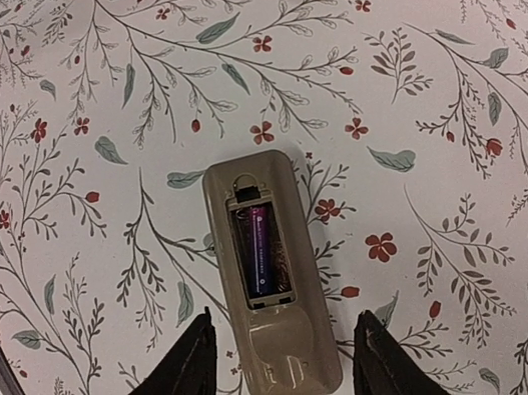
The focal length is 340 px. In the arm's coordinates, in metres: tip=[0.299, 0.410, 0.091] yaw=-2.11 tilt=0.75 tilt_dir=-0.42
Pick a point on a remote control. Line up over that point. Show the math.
Remote control: at (273, 336)
Where the gripper would land: (297, 302)
Error right in the image: about -0.012 m
Error up in the image: about -0.017 m
Image right, in the arm's axes = (cos(yaw), sin(yaw)) = (cos(-2.11), sin(-2.11)) = (-0.513, -0.858)
Image up, in the arm's axes = (-sin(yaw), cos(yaw)) = (0.858, -0.513)
Move = error right * image right + error up * image up = -0.012 * (-0.513, -0.858) + (-0.017) * (0.858, -0.513) = (-0.008, 0.019) m
Goal = tip + move = (0.299, 0.410) + (-0.008, 0.019) = (0.291, 0.429) m
Distance to move = sqrt((-0.008)^2 + 0.019^2) = 0.021 m
Lined up already (within 0.02 m)? 0.021 >= 0.02, so no
